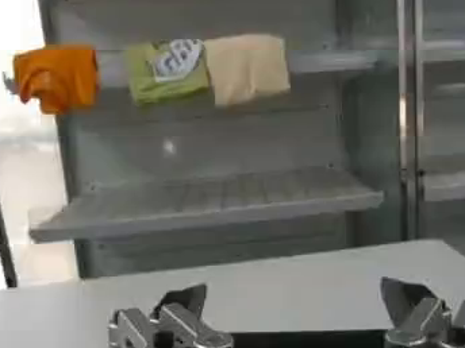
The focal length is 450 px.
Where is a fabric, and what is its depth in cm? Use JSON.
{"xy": [56, 70], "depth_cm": 103.0}
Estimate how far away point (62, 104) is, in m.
1.050
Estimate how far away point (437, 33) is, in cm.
148.7
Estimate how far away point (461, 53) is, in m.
1.139
